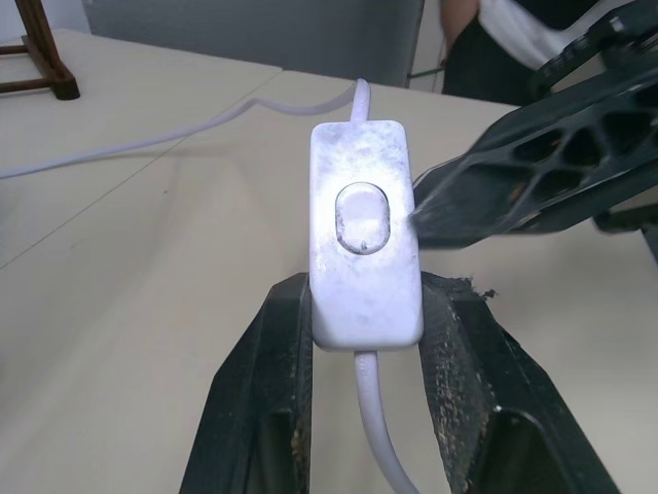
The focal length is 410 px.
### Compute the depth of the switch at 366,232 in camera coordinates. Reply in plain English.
The depth is 93 mm.

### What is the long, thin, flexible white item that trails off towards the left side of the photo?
An electrical cable

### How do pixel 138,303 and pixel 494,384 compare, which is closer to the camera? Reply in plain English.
Pixel 494,384.

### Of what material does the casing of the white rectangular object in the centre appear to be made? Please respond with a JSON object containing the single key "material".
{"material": "plastic"}

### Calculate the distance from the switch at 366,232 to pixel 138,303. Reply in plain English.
Somewhere around 181 mm.

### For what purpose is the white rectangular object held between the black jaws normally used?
Turning an electrical device on or off

